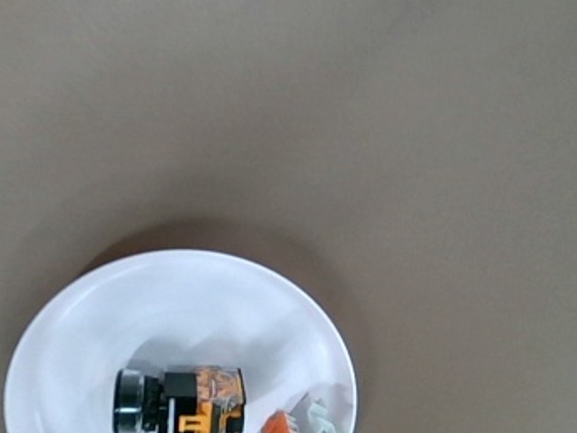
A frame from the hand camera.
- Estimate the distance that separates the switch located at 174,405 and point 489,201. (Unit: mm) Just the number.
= 192
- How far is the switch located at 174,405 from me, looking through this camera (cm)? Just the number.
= 31.6
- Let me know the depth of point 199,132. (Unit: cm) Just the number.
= 31.6
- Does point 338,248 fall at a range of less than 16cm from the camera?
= no
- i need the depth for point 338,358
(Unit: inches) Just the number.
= 13.8
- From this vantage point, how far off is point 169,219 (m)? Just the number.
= 0.327
